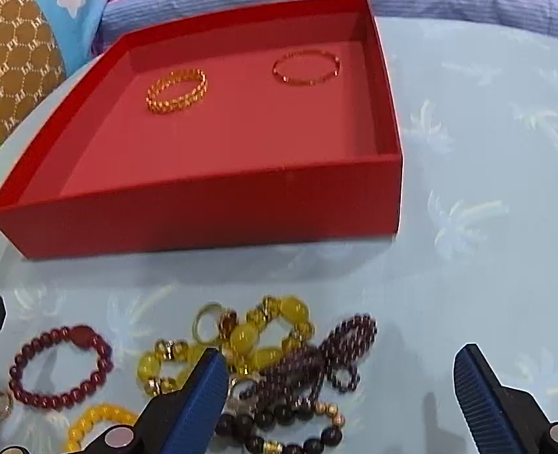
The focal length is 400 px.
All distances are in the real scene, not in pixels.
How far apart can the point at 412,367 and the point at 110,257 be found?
17.6cm

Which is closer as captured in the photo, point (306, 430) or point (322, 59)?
point (306, 430)

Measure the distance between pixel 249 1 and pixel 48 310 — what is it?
0.417 meters

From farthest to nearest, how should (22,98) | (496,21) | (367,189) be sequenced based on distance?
(22,98), (496,21), (367,189)

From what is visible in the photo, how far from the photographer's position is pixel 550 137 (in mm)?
223

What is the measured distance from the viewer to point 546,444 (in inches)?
2.39

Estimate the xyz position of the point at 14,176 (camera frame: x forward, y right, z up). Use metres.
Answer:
(0.228, -0.178, 0.036)

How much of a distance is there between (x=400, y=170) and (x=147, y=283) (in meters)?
0.140

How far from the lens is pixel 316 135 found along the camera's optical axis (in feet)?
0.845

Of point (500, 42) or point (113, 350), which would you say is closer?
point (113, 350)

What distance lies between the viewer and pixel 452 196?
0.205m

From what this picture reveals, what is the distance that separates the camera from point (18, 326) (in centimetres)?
20.8

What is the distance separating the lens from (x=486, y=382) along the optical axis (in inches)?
3.38

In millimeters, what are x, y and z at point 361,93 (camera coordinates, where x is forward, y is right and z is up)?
(284, 58, 99)

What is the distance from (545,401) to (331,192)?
128mm

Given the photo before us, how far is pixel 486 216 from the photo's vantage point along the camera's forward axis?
19.3cm

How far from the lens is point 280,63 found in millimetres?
337

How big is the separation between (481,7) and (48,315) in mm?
493

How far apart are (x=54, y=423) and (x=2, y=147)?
1.098ft

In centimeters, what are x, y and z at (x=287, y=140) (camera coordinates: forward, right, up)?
(26.1, 0.5, 5.6)

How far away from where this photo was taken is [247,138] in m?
0.271

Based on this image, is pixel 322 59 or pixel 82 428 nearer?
pixel 82 428

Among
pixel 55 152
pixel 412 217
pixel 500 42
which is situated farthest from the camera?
pixel 500 42
